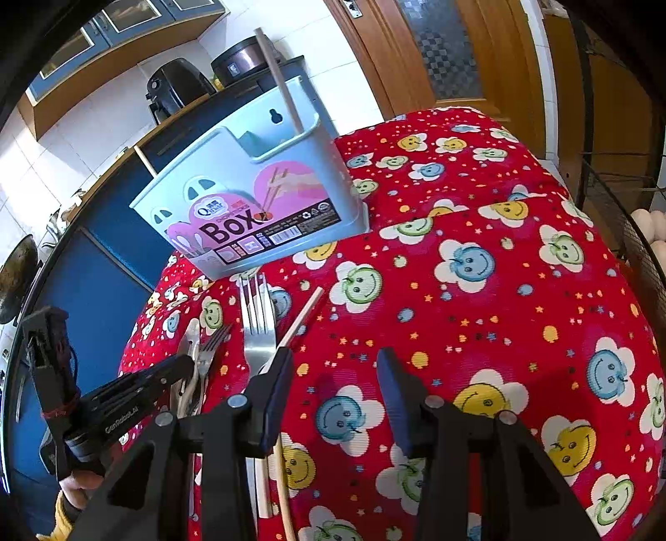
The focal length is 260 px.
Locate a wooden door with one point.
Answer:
(450, 54)

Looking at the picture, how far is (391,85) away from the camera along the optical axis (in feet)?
3.073

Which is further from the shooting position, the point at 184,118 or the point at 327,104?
the point at 327,104

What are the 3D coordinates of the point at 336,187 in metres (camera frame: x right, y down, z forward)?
(0.002, -0.076, 0.179)

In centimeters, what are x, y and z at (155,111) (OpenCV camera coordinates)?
(-71.1, -70.9, 64.2)

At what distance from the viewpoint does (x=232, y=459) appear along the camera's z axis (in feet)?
0.174

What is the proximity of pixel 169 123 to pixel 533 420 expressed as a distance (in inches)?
35.26

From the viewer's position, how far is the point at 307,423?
0.134m

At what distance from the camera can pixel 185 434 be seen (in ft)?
0.208

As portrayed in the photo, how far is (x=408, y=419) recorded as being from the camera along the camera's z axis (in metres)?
0.072

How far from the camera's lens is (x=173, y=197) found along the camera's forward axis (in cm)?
17.1

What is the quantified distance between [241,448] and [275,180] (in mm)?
163

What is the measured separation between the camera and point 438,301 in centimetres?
14.1

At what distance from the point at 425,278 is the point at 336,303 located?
62 millimetres

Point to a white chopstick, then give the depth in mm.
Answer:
(300, 321), 167 mm

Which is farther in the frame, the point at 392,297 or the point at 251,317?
the point at 251,317

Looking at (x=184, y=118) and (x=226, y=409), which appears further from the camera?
(x=184, y=118)

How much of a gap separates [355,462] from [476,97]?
4.595 ft

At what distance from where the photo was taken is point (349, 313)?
166mm
